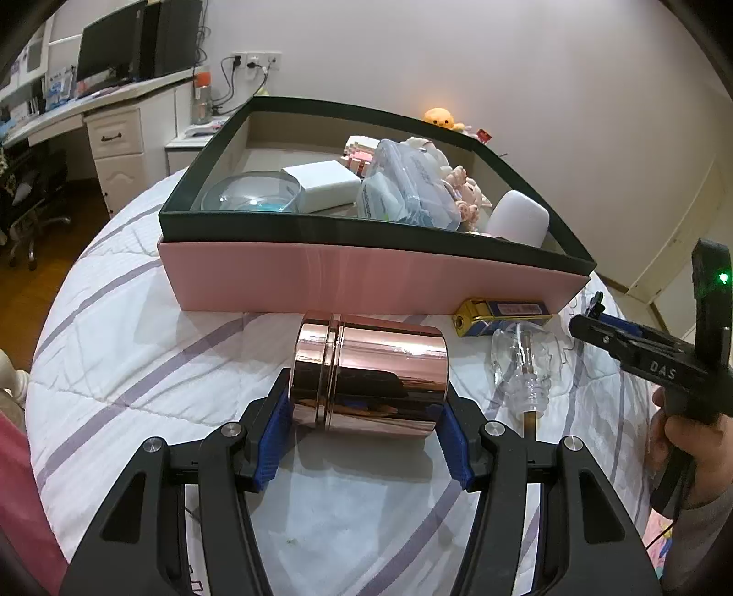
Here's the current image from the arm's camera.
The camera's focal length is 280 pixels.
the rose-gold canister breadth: 5.2 cm.
